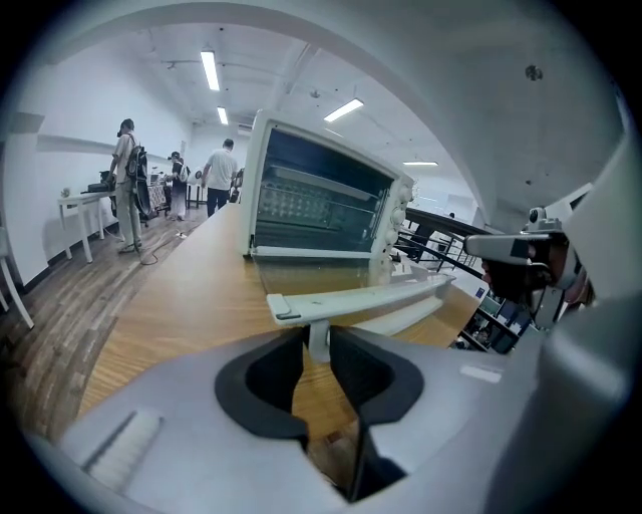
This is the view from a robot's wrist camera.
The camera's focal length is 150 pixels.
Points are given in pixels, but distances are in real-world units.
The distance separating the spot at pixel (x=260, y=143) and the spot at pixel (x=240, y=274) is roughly 21.7 cm.
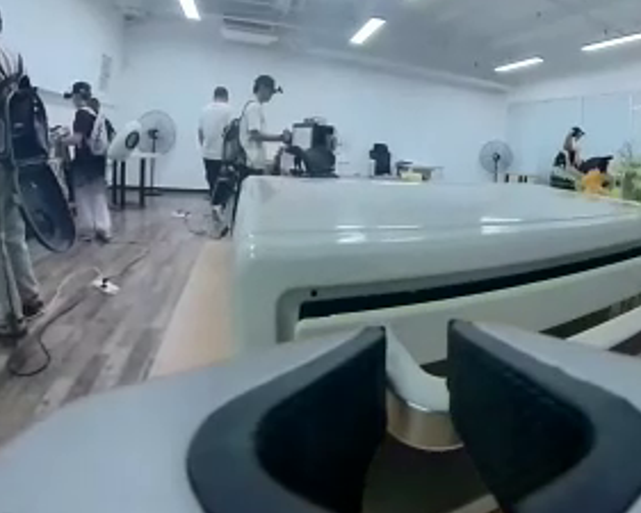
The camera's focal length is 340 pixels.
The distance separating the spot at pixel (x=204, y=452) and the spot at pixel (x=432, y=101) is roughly 633.3 cm.
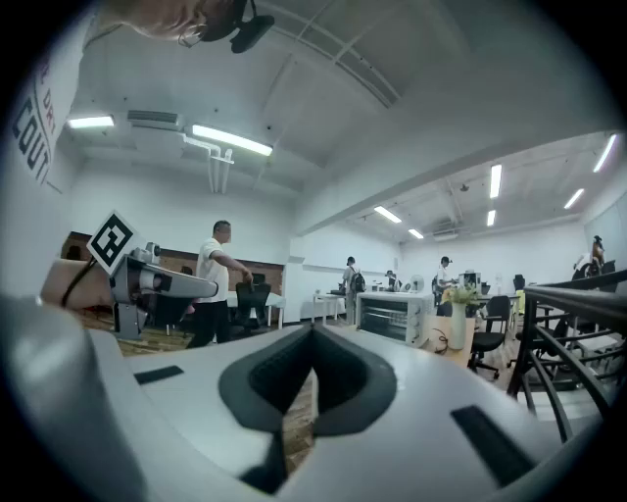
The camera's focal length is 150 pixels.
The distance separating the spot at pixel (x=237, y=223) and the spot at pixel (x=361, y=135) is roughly 289.9 cm.
